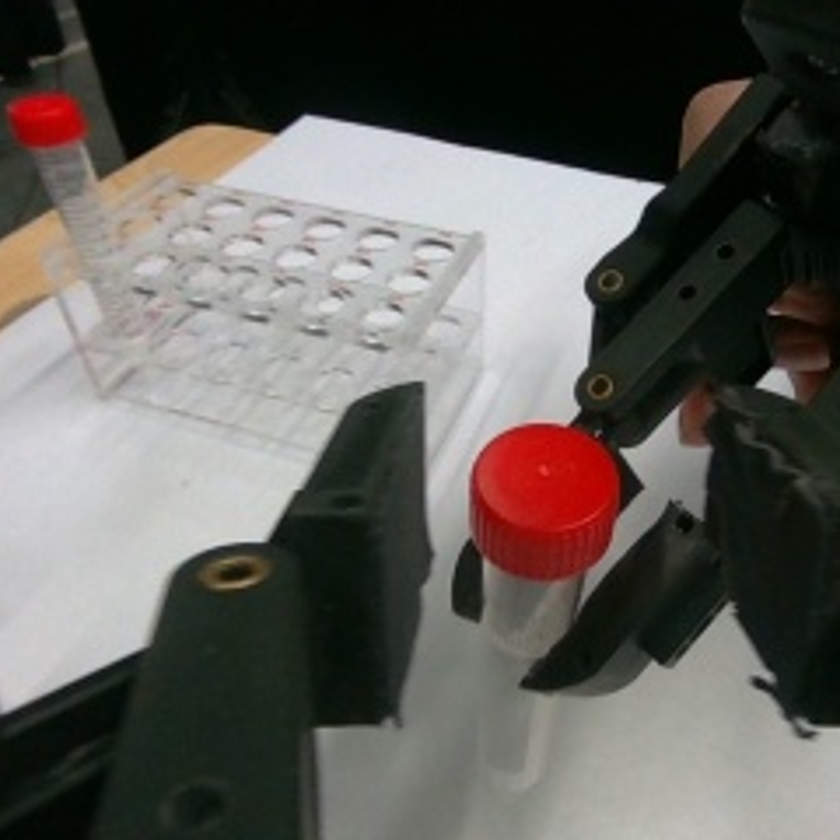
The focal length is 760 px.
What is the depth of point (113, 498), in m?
0.30
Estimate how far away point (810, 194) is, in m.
0.14
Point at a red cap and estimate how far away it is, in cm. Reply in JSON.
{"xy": [544, 477], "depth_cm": 10.8}
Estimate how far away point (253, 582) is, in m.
0.07
